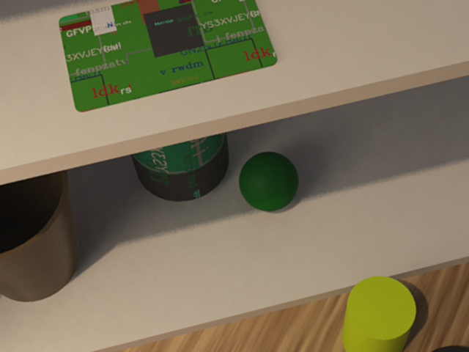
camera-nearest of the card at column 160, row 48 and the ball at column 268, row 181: card
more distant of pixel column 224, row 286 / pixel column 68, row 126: pixel column 224, row 286
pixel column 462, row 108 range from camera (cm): 56.4
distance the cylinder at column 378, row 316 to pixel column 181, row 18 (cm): 20.9
